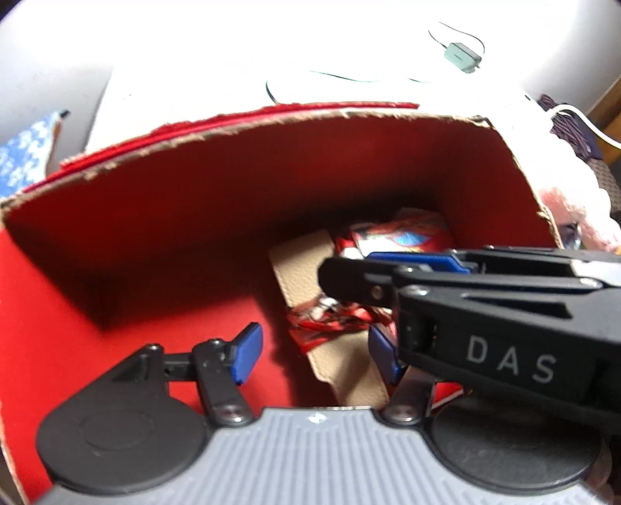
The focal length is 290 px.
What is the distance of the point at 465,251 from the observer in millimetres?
124

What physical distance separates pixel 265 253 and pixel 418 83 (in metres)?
0.359

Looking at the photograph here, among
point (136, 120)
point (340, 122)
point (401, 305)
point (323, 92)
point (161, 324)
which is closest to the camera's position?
point (401, 305)

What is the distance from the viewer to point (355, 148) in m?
0.147

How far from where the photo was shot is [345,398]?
160mm

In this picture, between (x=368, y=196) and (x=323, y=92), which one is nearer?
(x=368, y=196)

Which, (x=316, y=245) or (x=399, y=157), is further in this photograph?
(x=316, y=245)

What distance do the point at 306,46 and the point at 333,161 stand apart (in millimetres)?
349

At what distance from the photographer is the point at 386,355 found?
4.54 inches

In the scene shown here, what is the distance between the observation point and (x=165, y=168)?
111mm

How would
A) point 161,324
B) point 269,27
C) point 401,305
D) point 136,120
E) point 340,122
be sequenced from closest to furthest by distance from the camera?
point 401,305
point 340,122
point 161,324
point 136,120
point 269,27

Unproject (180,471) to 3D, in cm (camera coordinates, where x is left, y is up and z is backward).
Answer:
(2.6, -3.9, -3.8)

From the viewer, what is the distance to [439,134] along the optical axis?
15.3cm

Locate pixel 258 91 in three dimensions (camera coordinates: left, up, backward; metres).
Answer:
(0.075, 0.200, -0.301)

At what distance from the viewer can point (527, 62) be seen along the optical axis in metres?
0.523

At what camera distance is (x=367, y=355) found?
0.171 m

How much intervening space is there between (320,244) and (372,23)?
49.4 centimetres

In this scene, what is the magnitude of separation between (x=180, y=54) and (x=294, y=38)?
18.2 centimetres

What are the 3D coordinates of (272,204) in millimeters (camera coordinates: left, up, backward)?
(29, 33, -174)

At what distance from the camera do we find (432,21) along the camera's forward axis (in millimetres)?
414

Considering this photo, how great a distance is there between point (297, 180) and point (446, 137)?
9.7cm

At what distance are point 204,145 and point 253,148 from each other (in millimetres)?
23
